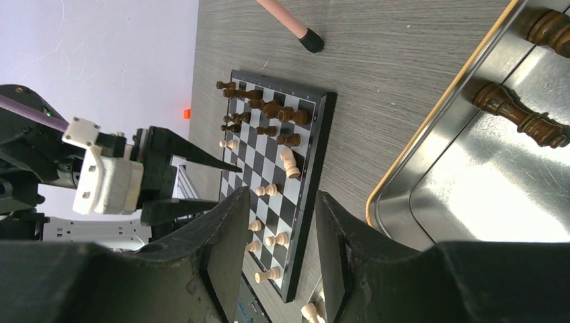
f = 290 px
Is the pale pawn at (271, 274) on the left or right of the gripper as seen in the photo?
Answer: Left
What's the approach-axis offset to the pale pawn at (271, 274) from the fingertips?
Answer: 5.2 centimetres
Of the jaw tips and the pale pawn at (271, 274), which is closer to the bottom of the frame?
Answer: The pale pawn at (271, 274)
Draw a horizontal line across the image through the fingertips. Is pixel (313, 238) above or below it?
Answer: Below
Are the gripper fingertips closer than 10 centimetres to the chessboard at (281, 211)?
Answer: No
